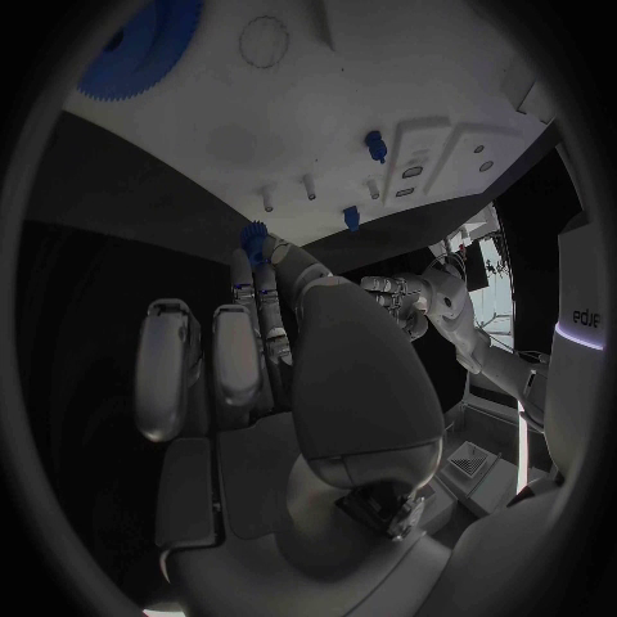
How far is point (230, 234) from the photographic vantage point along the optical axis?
0.669 feet

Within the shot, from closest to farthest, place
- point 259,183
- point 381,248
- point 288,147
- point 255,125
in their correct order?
point 255,125, point 288,147, point 259,183, point 381,248

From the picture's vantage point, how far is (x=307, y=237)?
27.5cm

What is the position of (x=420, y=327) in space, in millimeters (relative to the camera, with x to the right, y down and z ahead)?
(206, 27, 264)

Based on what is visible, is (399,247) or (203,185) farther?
(399,247)

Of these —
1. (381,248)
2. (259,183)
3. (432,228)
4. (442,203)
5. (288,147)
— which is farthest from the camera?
(381,248)

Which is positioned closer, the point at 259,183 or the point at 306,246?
the point at 259,183

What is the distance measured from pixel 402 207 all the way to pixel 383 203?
5.9 centimetres

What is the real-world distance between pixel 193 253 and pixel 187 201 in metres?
0.101

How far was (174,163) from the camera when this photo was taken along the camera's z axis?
0.083 m

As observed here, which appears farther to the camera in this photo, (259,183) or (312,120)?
(259,183)

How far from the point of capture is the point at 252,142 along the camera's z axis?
9.5 cm

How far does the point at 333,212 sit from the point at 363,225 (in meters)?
0.094

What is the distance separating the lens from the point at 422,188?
0.179m

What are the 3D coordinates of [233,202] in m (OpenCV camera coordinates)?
(-0.068, -0.081, 0.146)

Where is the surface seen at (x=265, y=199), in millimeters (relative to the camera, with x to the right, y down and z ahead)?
(-37, -83, 151)

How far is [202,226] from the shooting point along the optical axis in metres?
0.167

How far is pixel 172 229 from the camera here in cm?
14.9

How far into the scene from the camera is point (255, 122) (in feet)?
0.270

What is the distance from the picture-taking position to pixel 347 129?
101mm

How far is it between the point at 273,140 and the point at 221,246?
0.518 feet

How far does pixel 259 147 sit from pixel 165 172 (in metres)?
0.072
